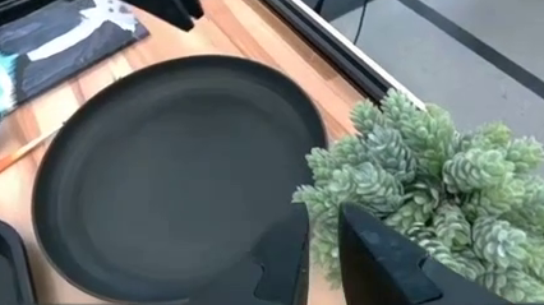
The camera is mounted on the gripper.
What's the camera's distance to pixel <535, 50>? about 1547 mm
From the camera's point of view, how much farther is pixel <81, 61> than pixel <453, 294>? about 433 mm
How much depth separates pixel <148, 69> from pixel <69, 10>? about 119 mm
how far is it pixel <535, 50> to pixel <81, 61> about 1657 mm
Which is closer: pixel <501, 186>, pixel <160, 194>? pixel <501, 186>
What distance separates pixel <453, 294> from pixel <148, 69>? about 423 mm
